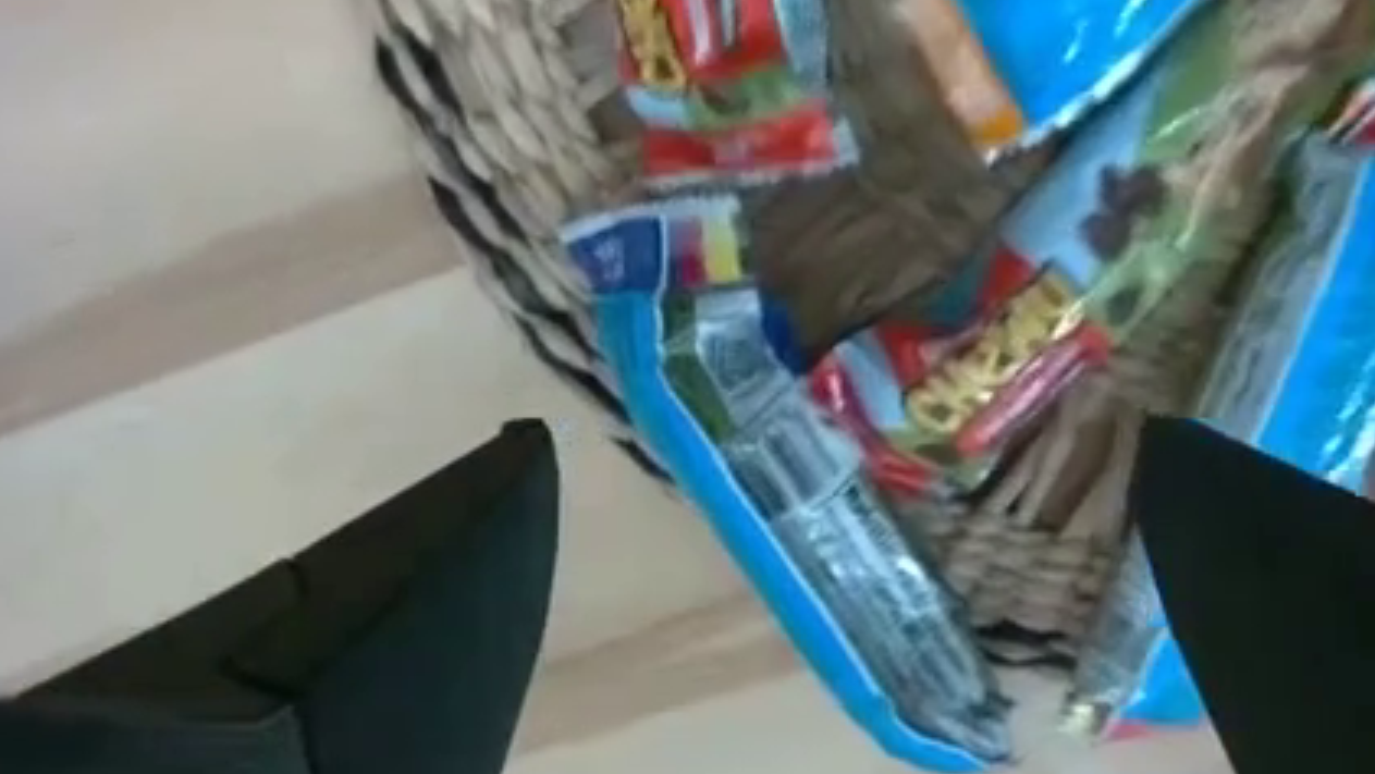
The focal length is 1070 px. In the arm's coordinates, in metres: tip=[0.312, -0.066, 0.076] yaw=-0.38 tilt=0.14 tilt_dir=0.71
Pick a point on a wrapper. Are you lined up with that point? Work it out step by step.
Wrapper: at (762, 462)
Going straight down, the gripper lands at: (800, 280)
Error right in the picture ≈ -0.008 m
Error up in the picture ≈ -0.023 m
Picture right, in the arm's axes = (cos(yaw), sin(yaw)) = (cos(-0.38), sin(-0.38)) = (0.929, -0.371)
Picture up, in the arm's axes = (-sin(yaw), cos(yaw)) = (0.371, 0.929)
Move = error right · picture right + error up · picture up = -0.008 · (0.929, -0.371) + (-0.023) · (0.371, 0.929) = (-0.016, -0.018) m
New position = tip + move = (0.312, -0.066) + (-0.016, -0.018) = (0.296, -0.084) m
Distance to move = √((-0.016)² + (-0.018)²) = 0.024 m
Lined up (within 0.02 m)? 0.024 ≥ 0.02, so no
